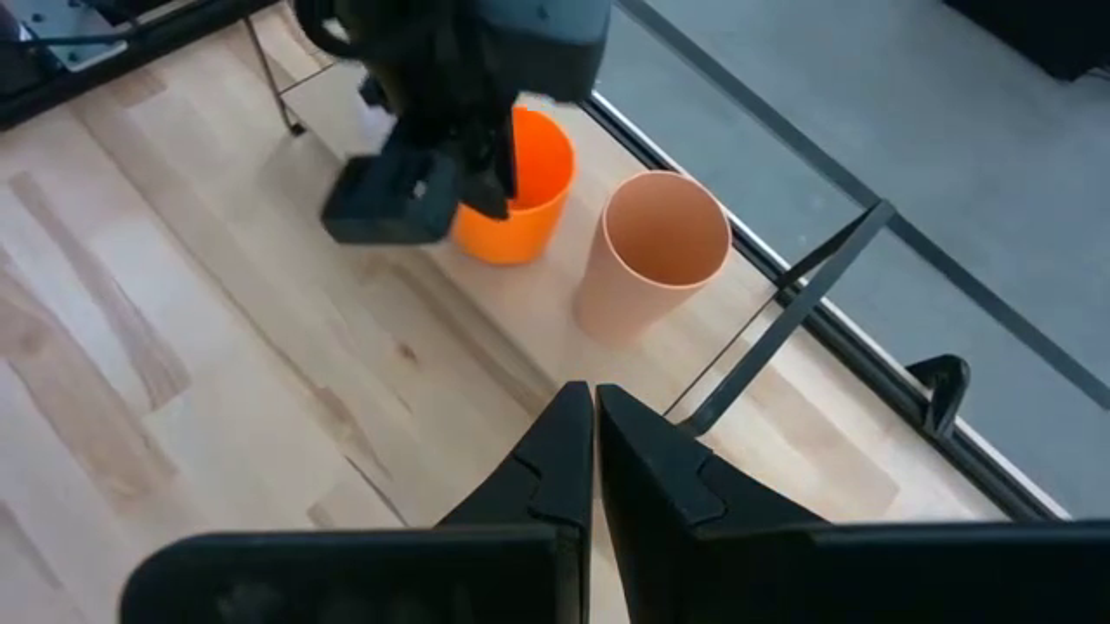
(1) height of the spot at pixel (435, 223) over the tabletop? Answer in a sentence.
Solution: Relative to the tabletop, the height of the spot at pixel (435, 223) is 24.1 centimetres.
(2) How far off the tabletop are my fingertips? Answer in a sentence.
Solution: To bring its tips level with the tabletop, the hand must descend 33.5 centimetres.
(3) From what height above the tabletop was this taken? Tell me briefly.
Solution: The lens's height over the tabletop is 44.0 centimetres.
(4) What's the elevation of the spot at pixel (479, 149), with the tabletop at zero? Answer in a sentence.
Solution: Measured up from the tabletop, the spot at pixel (479, 149) is at 22.1 centimetres.
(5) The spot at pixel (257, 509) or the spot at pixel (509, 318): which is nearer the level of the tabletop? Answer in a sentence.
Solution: Of the spot at pixel (257, 509) and the spot at pixel (509, 318), the spot at pixel (257, 509) is lower.
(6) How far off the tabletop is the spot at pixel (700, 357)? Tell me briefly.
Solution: The spot at pixel (700, 357) is 4.4 centimetres above the tabletop.
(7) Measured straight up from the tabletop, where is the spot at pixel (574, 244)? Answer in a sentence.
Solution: Relative to the tabletop, the height of the spot at pixel (574, 244) is 4.5 centimetres.
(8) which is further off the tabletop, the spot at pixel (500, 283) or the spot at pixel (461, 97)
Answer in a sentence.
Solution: Of the spot at pixel (500, 283) and the spot at pixel (461, 97), the spot at pixel (461, 97) is higher.
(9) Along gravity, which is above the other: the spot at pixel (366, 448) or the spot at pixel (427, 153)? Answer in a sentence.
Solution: Of the spot at pixel (366, 448) and the spot at pixel (427, 153), the spot at pixel (427, 153) is higher.
